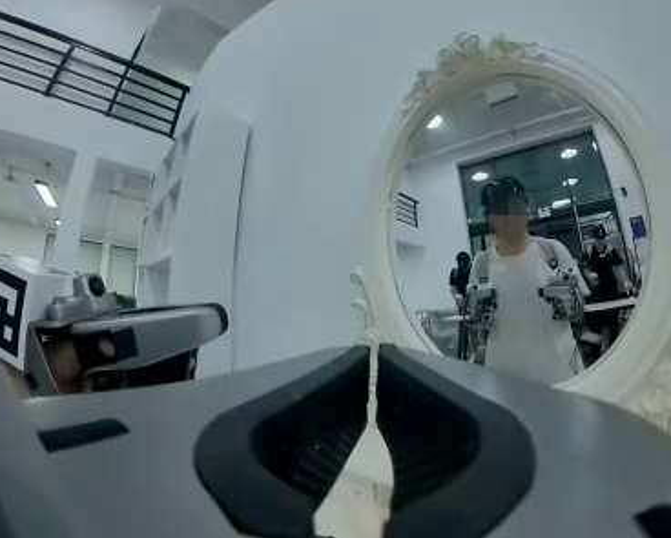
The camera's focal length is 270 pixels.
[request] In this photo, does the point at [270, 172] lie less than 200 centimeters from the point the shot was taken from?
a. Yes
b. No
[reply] a
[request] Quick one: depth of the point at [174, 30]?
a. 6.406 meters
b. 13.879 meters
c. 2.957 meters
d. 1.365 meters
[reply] c
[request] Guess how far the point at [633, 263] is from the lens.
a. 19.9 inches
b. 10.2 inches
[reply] b
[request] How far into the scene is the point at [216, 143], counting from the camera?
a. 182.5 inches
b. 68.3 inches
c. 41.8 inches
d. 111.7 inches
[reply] c
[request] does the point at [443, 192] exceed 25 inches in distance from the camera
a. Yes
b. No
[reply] b
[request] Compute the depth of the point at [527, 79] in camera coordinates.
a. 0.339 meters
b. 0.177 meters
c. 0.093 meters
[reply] a
